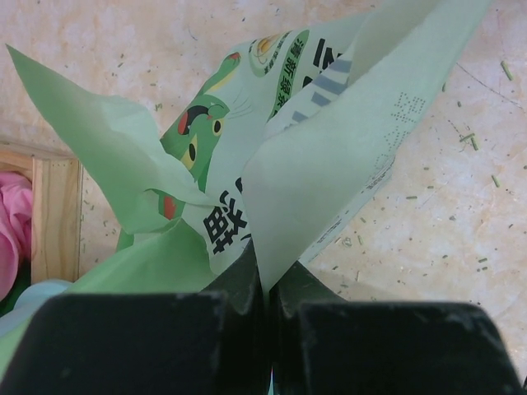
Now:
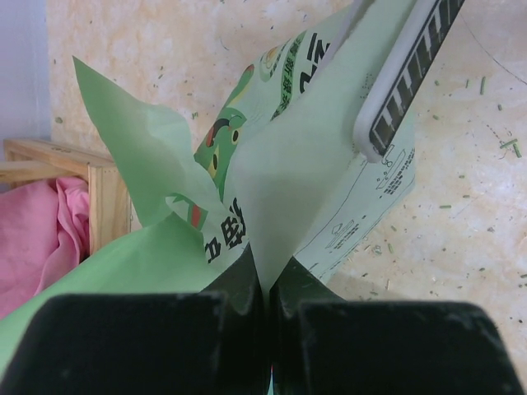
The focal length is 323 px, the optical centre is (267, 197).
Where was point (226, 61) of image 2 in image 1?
[195, 51]
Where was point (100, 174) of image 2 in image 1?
[48, 168]
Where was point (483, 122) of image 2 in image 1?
[445, 117]
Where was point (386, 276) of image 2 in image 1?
[356, 268]
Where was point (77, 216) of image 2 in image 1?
[16, 215]
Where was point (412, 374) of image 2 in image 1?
on the gripper
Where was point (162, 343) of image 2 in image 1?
on the gripper
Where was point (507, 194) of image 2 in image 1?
[466, 184]
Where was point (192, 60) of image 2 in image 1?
[156, 49]
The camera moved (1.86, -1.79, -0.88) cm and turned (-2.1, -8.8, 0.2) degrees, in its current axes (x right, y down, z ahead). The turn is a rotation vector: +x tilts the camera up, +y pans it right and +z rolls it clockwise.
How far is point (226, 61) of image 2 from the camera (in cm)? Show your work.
Match in image 1: (195, 51)
Lens distortion: small
Corrected for the turn = (195, 51) rotated by (2.1, 8.8, -0.2) degrees = (244, 40)
Disparity in y = 40 - 61 = -21 px
Pixels from centre = 40 - 197 = -157 px
Depth = (focal length · move down - pixels from centre · move ahead) / disparity = (323 · (-1.79) - (-157) · (-0.88)) / (-21) = (-578.17 - 138.16) / (-21) = -716.33 / (-21) = 34.1 cm
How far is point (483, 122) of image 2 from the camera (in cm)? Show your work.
Match in image 1: (445, 117)
Lens distortion: small
Corrected for the turn = (445, 117) rotated by (2.1, 8.8, -0.2) degrees = (518, 94)
Disparity in x = 518 - 483 = 35 px
Pixels from centre = 518 - 267 = 251 px
Depth = (focal length · move right - pixels from centre · move ahead) / disparity = (323 · 1.86 - 251 · (-0.88)) / 35 = (600.78 - (-220.88)) / 35 = 821.66 / 35 = 23.5 cm
